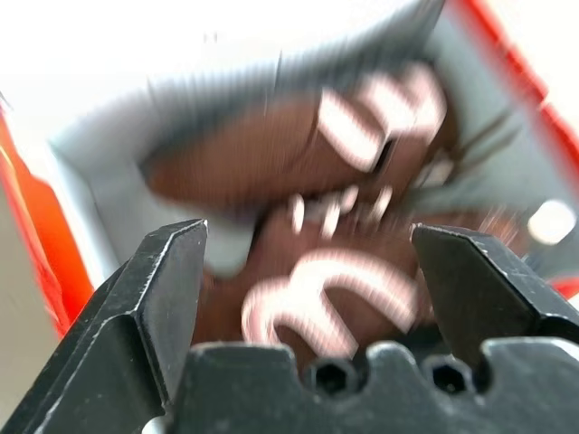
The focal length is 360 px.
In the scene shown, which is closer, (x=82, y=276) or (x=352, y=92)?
(x=82, y=276)

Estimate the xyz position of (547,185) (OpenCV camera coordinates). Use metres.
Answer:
(0.125, -0.014, 0.168)

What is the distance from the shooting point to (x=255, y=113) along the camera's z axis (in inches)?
5.52

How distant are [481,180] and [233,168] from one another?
13.5cm

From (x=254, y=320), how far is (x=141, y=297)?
0.102 meters

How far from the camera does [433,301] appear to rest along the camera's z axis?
9.3cm

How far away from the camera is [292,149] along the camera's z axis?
0.477 feet

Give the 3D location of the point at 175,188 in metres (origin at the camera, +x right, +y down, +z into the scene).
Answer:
(-0.043, -0.011, 0.140)

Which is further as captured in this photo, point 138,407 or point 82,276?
point 82,276

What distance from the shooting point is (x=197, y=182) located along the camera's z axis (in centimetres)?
13.9

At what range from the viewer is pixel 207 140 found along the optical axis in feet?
0.439

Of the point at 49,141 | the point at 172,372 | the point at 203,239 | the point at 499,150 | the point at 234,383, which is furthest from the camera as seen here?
the point at 499,150

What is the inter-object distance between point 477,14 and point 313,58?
3.42 inches

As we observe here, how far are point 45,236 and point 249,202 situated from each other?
0.075 metres

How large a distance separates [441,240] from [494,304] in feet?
0.072

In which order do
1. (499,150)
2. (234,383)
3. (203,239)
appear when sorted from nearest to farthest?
(234,383), (203,239), (499,150)

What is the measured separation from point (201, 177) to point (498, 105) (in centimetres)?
14.9

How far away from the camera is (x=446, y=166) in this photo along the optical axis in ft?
0.596

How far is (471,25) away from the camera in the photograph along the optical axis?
0.175 meters

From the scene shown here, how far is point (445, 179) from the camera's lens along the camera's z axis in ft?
0.606

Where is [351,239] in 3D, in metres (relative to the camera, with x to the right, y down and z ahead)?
(0.032, 0.011, 0.171)

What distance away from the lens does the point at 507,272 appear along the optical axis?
2.64 inches

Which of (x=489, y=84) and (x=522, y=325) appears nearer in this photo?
(x=522, y=325)
